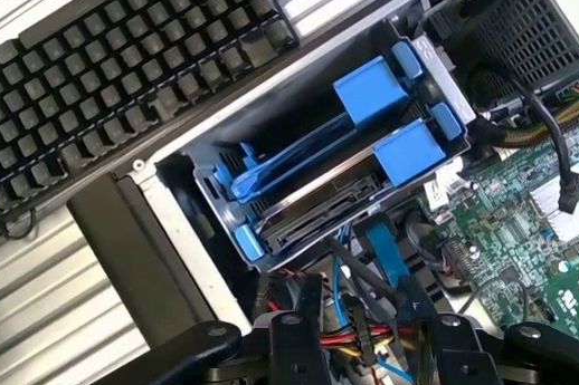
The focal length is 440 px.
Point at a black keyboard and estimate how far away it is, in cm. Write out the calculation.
Position in the image: (188, 19)
Opposite edges: (60, 9), (136, 137)
Apparent span = √((136 − 60)² + (137 − 9)²) = 149 px
Actual span ≈ 11.9 cm
Distance = focal length × actual span / apparent span = 440 × 11.9 / 149 = 35.1 cm
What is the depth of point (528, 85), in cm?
24.9
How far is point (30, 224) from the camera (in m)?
0.373
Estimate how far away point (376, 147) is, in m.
0.197
